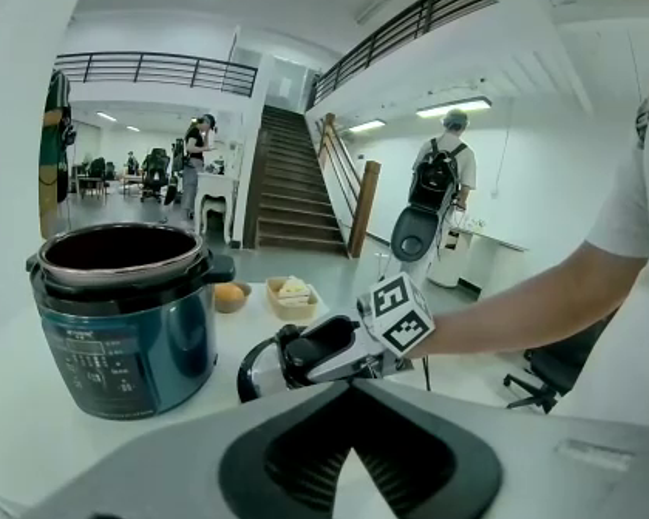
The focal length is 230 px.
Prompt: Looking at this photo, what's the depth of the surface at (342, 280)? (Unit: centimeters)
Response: Somewhere near 232.6 centimeters.

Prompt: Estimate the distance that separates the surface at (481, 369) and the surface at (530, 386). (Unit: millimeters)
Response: About 432 millimeters.

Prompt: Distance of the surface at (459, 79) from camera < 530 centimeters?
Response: yep

